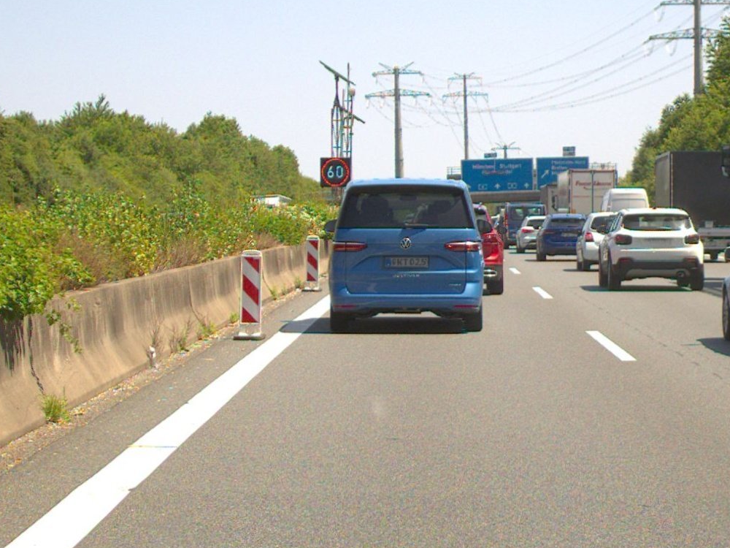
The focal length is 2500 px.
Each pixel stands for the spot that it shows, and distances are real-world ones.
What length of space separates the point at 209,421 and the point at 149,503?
4.91 metres

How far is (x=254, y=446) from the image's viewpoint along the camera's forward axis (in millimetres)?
15871

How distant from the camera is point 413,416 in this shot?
59.6ft

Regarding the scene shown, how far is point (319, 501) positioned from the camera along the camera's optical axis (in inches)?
508

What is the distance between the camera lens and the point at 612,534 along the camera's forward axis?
38.1 feet

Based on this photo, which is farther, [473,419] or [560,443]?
[473,419]

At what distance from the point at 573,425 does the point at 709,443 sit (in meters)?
1.59

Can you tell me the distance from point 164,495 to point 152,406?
582cm

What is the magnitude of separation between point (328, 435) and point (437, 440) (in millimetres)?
757

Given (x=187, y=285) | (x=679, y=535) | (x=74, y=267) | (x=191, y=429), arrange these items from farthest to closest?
1. (x=187, y=285)
2. (x=74, y=267)
3. (x=191, y=429)
4. (x=679, y=535)

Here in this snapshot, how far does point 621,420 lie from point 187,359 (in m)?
7.65

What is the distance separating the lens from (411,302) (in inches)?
1172

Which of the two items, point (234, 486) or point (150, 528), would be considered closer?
point (150, 528)

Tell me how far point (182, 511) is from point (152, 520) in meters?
0.58

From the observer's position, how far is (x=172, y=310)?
25243mm

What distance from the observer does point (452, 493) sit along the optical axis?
43.9ft

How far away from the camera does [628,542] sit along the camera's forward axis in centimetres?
1149

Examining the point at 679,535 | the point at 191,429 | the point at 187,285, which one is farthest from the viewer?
the point at 187,285

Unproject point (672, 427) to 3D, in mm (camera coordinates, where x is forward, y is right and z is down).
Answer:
(17283, 2131, 1050)

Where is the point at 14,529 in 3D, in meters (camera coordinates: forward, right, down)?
(11.89, -1.66, 1.20)

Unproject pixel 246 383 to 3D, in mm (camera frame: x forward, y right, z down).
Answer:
(21485, -1015, 927)

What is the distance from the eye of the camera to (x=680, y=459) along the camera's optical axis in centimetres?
1510

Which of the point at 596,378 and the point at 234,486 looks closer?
the point at 234,486
